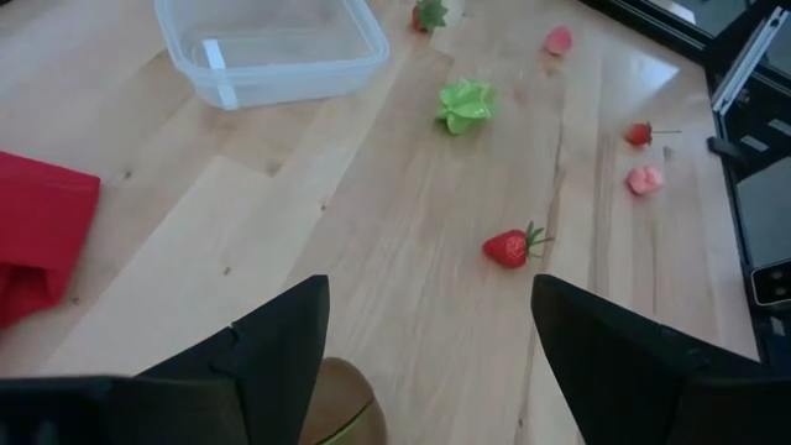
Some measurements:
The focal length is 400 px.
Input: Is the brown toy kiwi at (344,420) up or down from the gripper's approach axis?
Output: down
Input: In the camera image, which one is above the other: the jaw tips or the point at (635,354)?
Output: the jaw tips
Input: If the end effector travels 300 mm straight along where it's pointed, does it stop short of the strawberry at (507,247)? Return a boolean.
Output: false
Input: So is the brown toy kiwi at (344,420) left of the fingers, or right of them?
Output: left
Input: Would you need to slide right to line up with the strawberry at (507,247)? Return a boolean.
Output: true
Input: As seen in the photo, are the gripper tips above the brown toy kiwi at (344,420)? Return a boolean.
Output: true
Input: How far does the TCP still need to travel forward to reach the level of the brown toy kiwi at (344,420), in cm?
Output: 6.2 cm
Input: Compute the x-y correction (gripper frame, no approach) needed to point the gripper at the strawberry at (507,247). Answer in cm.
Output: 7.6 cm to the right, 6.9 cm down
